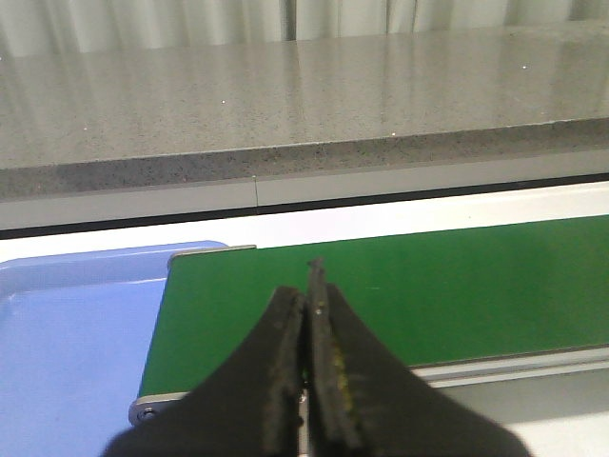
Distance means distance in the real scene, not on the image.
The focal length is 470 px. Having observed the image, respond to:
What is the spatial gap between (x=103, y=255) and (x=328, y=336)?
1.493ft

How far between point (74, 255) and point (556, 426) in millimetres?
459

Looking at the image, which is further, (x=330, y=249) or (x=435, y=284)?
(x=330, y=249)

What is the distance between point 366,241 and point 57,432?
11.29 inches

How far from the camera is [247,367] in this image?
0.077m

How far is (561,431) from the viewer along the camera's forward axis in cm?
33.0

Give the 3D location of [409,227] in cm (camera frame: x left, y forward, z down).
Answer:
(-12.5, 55.9, 2.4)

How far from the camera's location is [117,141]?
592 mm

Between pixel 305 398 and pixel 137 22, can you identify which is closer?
pixel 305 398

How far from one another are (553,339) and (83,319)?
1.321ft

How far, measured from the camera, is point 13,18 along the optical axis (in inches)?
39.88

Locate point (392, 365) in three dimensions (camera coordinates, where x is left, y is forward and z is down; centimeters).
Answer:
(-1.4, 7.7, 2.6)

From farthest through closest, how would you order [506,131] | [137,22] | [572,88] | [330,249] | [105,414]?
[137,22], [572,88], [506,131], [330,249], [105,414]

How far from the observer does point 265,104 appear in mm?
694

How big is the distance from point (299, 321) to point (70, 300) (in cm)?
44.6

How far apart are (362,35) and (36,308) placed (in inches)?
35.04

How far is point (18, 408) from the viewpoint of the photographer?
1.204ft

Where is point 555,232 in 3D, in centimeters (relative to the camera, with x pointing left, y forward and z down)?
(-22.1, 41.5, 2.2)

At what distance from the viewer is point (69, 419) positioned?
357mm

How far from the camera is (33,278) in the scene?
484 millimetres

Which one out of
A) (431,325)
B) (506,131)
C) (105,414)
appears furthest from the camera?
(506,131)

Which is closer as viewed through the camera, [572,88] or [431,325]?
[431,325]

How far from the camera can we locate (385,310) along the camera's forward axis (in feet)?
1.149
